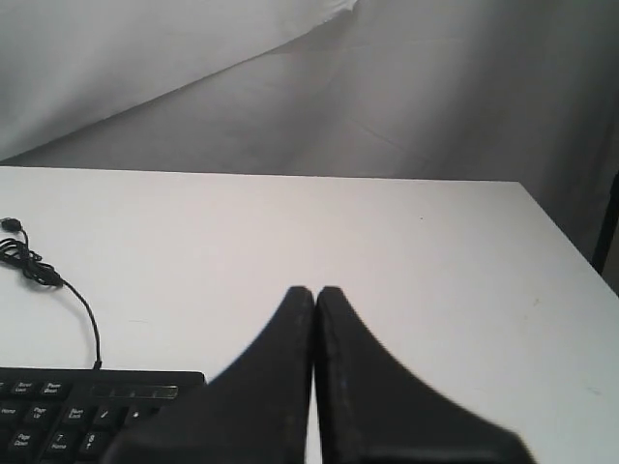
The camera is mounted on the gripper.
gripper-frame offset to the keyboard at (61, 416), in inches? Just the number. Use signs: + is right and up and forward.
Answer: -6.1, -6.0, 5.5
